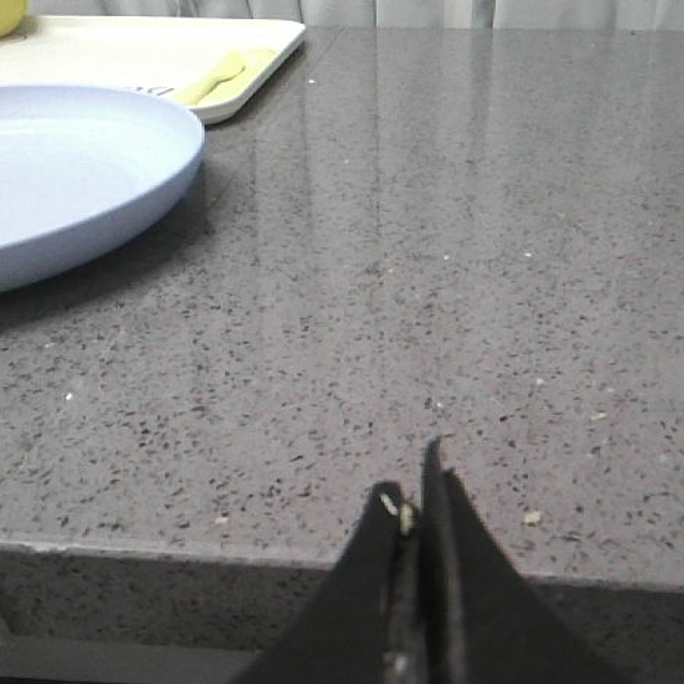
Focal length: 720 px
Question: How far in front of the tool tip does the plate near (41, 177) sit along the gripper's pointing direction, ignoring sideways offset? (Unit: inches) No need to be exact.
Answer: approximately 11 inches

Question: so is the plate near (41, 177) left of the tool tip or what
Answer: yes

